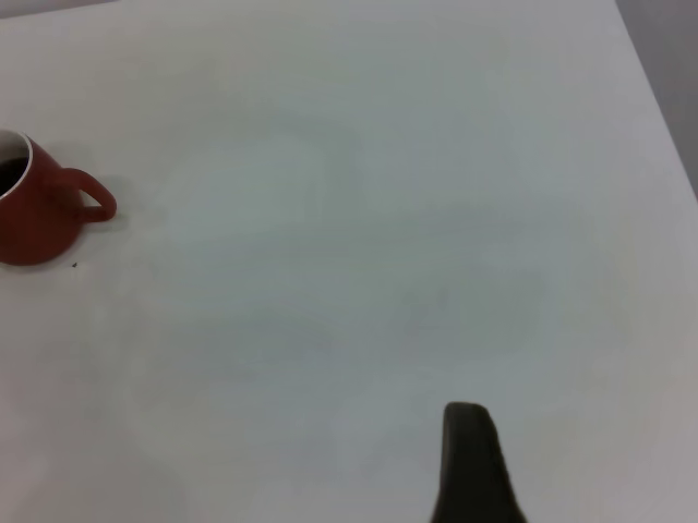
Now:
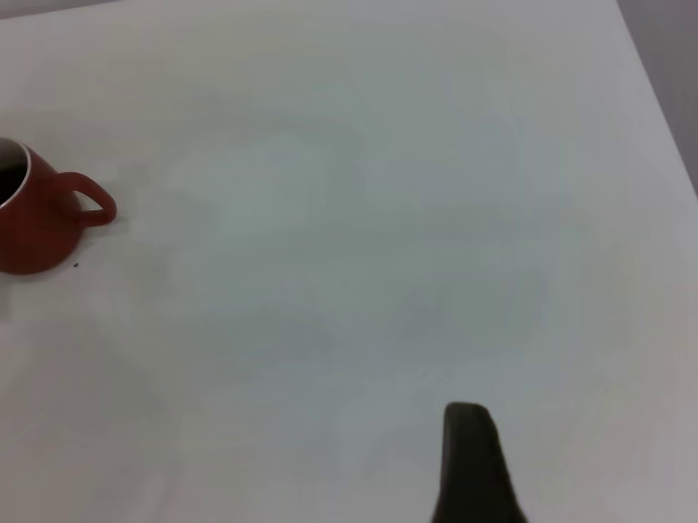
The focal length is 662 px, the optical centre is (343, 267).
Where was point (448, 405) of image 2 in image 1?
[448, 406]
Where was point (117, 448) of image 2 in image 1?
[113, 444]
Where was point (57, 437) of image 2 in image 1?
[53, 433]
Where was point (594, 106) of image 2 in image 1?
[596, 108]
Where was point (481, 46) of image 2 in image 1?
[483, 47]
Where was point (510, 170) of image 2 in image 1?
[511, 171]
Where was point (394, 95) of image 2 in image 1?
[395, 95]
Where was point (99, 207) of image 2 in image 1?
[99, 204]
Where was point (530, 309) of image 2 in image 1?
[530, 310]
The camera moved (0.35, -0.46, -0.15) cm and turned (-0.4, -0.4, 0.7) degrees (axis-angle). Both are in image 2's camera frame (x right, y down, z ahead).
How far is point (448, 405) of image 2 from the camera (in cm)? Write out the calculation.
In image 1: (448, 406)
Lens distortion: small
Corrected for the turn = (448, 406) rotated by (0.4, 0.4, -0.7) degrees = (454, 400)
Disparity in x = 454 - 448 = 6 px, too small to triangulate
Depth by eye ≈ 47.3 cm
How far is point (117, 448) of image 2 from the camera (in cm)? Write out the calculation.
In image 1: (113, 444)
Lens distortion: small
Corrected for the turn = (113, 444) rotated by (0.4, 0.4, -0.7) degrees = (121, 441)
Disparity in y = 441 - 448 = -7 px, too small to triangulate
Depth by eye ≈ 48.0 cm
